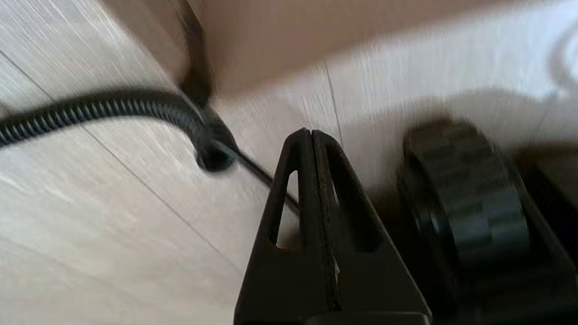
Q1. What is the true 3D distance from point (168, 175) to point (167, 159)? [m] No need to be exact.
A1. 0.03 metres.

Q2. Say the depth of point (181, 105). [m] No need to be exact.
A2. 0.31 metres.

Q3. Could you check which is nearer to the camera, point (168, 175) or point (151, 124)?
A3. Point (151, 124).

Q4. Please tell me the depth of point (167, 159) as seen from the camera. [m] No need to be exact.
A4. 0.39 metres.

